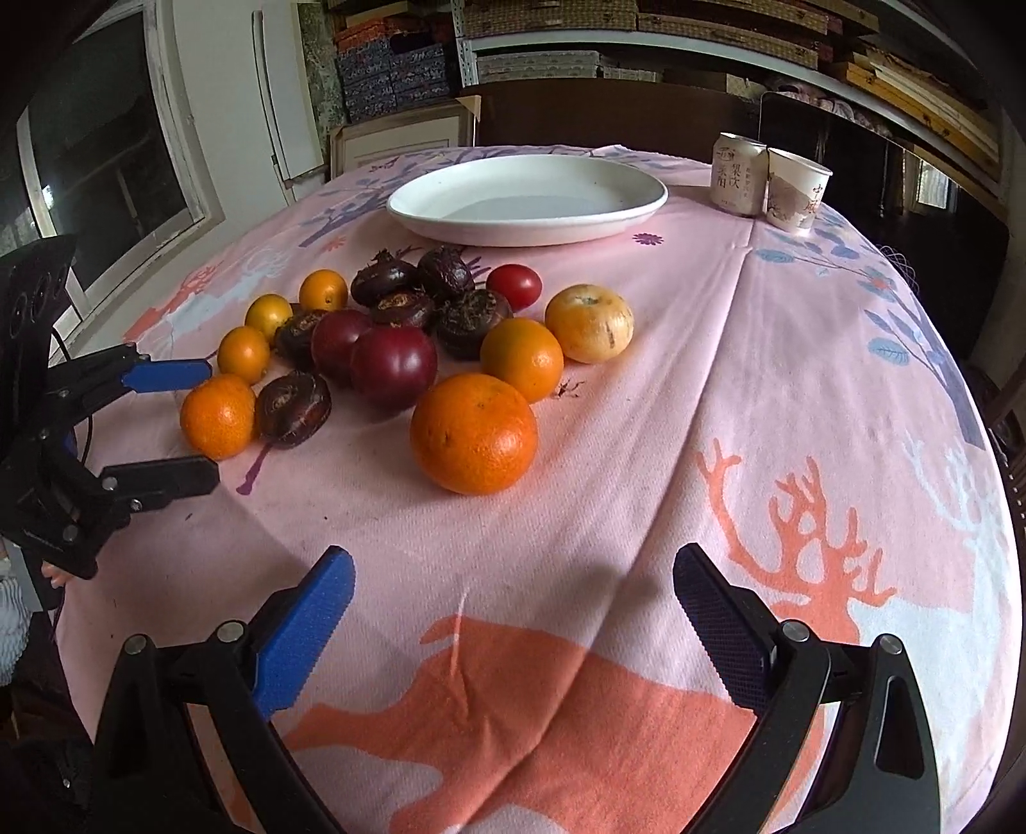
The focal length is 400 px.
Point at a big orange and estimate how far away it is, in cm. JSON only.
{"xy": [472, 426], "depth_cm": 12.8}
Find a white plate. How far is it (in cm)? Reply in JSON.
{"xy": [539, 198], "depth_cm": 34.9}
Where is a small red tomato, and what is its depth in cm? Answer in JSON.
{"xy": [514, 282], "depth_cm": 21.1}
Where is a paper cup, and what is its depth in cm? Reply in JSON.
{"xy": [799, 181], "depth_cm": 24.9}
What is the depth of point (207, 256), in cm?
94.2
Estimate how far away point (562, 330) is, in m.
0.177
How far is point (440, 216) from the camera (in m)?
0.333
